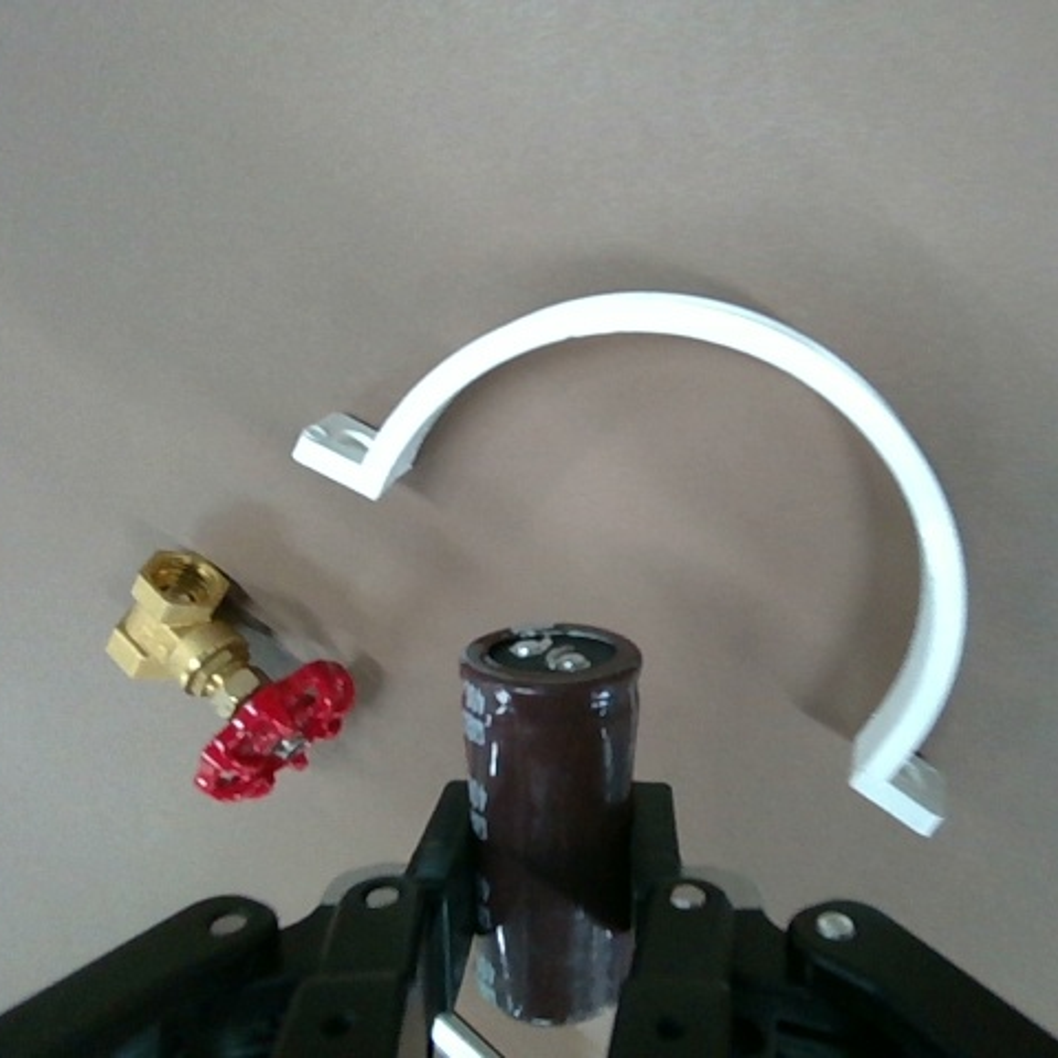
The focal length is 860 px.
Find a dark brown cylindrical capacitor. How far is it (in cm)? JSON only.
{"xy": [549, 693], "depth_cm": 12.5}
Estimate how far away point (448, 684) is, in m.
0.27
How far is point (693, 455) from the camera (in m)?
0.23
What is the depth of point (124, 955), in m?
0.10
